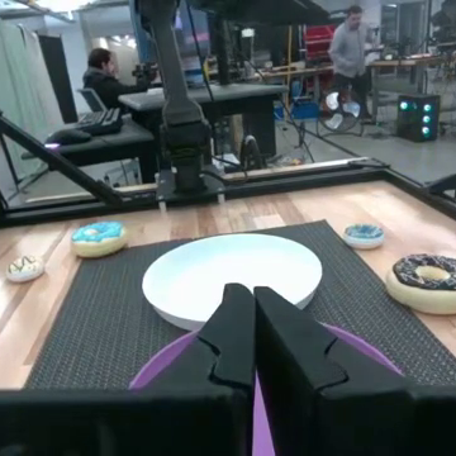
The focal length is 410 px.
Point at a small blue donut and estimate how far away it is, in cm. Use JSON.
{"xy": [105, 229], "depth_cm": 59.8}
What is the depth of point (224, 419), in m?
0.035
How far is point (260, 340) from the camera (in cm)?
8.8
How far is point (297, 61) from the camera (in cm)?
373.0
